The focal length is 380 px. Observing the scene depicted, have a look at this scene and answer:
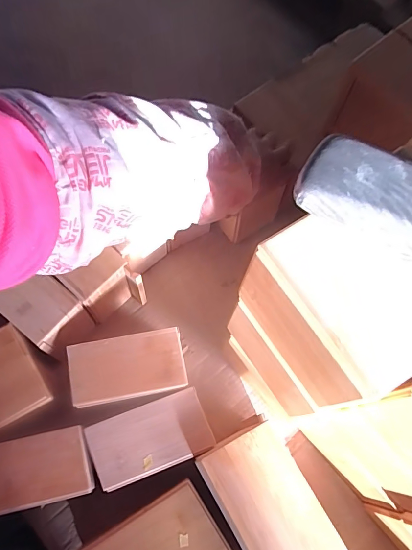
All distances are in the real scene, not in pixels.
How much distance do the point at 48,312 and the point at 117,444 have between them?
7.59 inches

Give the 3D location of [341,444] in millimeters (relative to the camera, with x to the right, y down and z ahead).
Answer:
(167, 213, 444)

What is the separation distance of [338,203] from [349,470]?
0.363m

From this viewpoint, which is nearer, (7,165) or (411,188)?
(7,165)

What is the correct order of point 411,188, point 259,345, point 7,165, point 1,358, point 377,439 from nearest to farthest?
point 7,165, point 411,188, point 377,439, point 259,345, point 1,358

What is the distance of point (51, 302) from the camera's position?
489 mm

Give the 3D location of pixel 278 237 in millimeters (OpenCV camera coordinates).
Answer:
(55, -23, 313)

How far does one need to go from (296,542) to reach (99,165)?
0.407 metres

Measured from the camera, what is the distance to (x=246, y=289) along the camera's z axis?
368 millimetres

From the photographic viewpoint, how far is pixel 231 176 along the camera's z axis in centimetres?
41.0

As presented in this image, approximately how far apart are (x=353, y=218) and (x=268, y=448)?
0.886ft

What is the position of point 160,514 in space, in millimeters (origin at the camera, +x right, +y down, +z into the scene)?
(-52, 279, 388)

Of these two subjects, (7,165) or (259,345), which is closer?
(7,165)

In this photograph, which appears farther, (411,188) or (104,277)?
(104,277)

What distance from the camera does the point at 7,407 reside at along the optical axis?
0.426 m

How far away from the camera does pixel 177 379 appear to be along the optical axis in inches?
17.93

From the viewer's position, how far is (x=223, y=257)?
0.634 meters

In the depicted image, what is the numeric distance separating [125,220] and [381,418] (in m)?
0.274

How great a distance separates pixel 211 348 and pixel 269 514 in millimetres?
258

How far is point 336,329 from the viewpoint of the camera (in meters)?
0.286

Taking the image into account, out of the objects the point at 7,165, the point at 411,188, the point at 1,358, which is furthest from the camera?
the point at 1,358

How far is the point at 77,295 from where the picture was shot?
49.5 centimetres

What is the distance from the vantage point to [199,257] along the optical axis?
2.088ft
